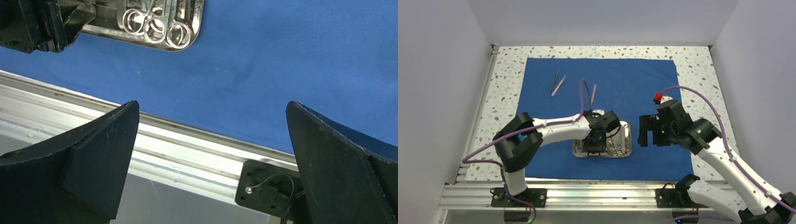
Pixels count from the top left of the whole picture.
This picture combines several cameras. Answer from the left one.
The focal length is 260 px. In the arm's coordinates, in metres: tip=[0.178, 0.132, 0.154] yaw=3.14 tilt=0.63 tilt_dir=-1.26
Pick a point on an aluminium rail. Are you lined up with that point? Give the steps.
Aluminium rail: pixel (164, 144)
Spot straight below the gripper: (242, 56)
Gap right in the image ≈ -0.104 m
Gap up in the image ≈ -0.128 m
Image right, in the arm's axes = (cos(yaw), sin(yaw)) = (cos(3.14), sin(3.14)) = (-1.000, 0.002)
Image up, in the arm's axes = (-sin(yaw), cos(yaw)) = (-0.002, -1.000)
Move = gap right × image right + gap up × image up = -0.104 × (-1.000, 0.002) + (-0.128) × (-0.002, -1.000) = (0.104, 0.128) m
New position = tip + move = (0.178, 0.132) + (0.104, 0.128) = (0.282, 0.260) m
Distance to move = √(0.104² + 0.128²) = 0.165 m
Lined up (within 0.02 m)? 0.165 ≥ 0.02, so no
